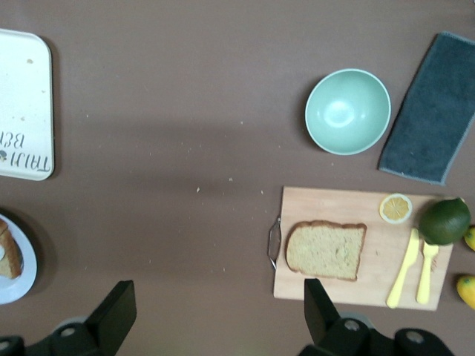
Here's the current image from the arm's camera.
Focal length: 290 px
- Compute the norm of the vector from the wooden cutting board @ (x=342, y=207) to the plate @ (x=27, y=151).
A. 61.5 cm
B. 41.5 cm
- A.
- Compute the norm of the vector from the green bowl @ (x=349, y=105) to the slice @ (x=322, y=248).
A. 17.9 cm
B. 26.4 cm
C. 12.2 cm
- B.
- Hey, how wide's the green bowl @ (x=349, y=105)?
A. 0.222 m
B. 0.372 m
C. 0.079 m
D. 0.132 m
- D.
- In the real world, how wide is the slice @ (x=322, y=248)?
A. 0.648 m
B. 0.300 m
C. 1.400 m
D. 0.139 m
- D.
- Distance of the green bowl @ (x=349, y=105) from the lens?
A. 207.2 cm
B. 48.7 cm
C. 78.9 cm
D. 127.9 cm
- B.
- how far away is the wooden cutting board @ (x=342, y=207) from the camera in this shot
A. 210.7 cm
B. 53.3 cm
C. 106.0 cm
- B.
